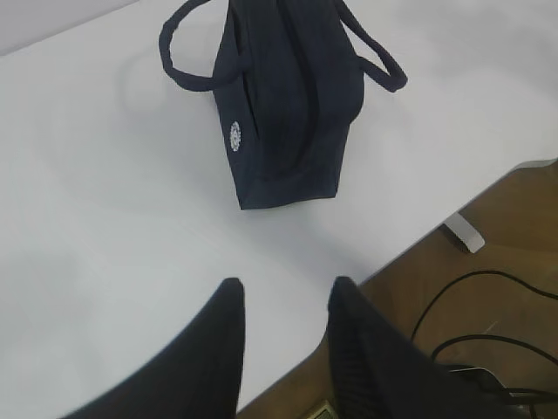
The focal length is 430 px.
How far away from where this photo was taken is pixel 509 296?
1.167 metres

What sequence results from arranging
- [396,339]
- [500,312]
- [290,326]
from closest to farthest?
[396,339] → [290,326] → [500,312]

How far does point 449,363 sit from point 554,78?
74.1cm

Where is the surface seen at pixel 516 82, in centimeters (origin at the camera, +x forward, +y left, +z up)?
(62.8, -34.4, 16.4)

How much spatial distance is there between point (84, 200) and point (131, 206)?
5.7cm

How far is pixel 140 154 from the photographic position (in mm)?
549

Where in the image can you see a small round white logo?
(234, 138)

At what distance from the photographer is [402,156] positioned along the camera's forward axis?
0.558 metres

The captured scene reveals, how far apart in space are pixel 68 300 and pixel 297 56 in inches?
13.56

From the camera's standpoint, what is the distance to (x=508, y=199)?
51.09 inches

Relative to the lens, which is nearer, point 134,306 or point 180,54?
point 134,306

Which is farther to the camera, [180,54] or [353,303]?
[180,54]

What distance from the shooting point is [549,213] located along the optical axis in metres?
1.282

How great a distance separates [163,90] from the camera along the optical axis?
60.5 cm

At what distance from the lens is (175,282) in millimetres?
467

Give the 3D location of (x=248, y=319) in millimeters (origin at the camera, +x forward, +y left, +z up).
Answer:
(449, 32, -130)

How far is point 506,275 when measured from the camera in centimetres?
117.9

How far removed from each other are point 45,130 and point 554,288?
125.9cm
